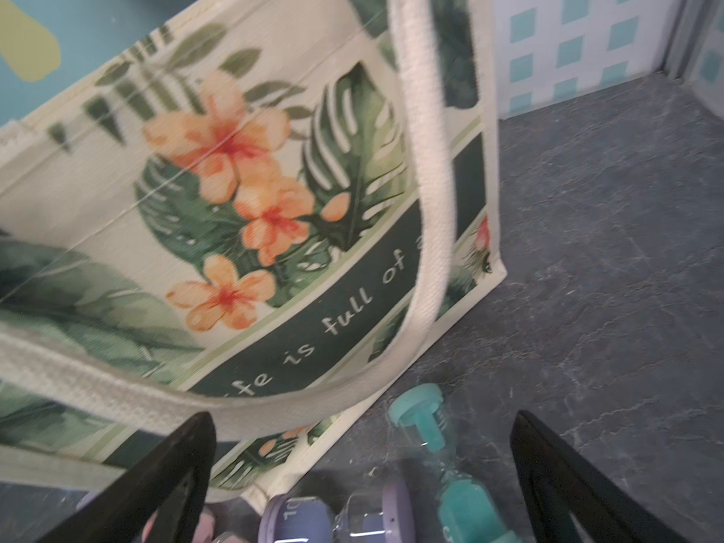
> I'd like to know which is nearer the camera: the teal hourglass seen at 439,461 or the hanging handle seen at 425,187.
the hanging handle
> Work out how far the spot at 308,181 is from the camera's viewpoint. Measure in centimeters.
13.1 cm
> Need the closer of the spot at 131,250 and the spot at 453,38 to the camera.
the spot at 131,250
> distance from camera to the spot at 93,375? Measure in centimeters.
10.5 cm
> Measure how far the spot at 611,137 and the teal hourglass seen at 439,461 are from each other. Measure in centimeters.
37.7 cm
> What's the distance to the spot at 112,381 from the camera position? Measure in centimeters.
10.8 cm
